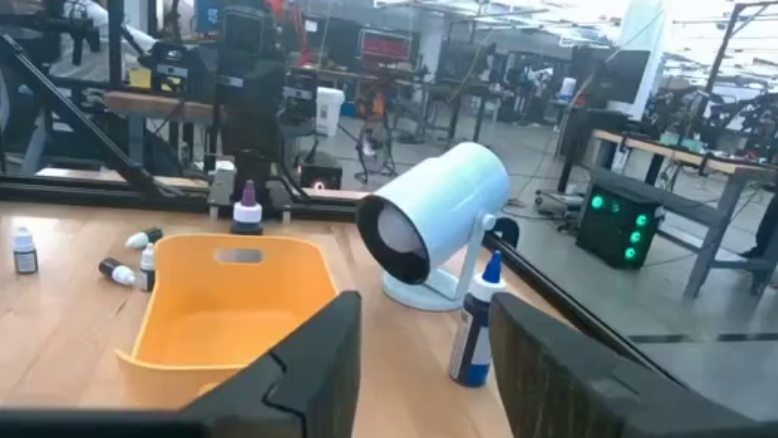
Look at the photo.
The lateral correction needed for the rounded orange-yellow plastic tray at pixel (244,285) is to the left.
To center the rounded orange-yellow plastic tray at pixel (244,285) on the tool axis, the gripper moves 13.4 cm to the left and 13.9 cm down.
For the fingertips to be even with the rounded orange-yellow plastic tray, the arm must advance 30.5 cm.
